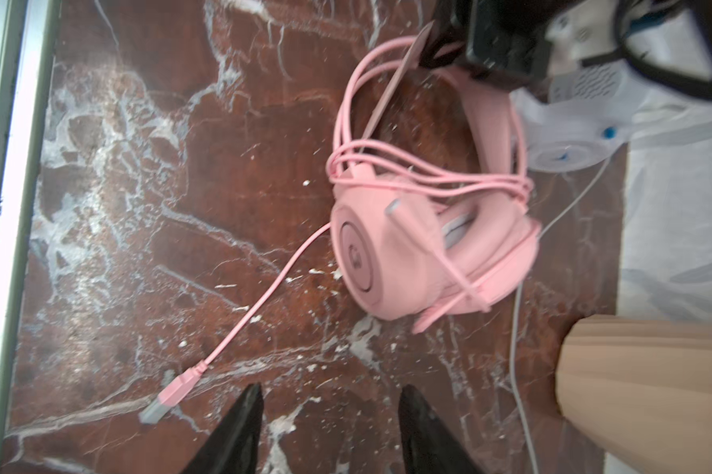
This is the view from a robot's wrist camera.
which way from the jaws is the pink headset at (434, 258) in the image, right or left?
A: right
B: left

A

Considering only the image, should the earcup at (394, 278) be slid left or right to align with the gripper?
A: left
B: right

A

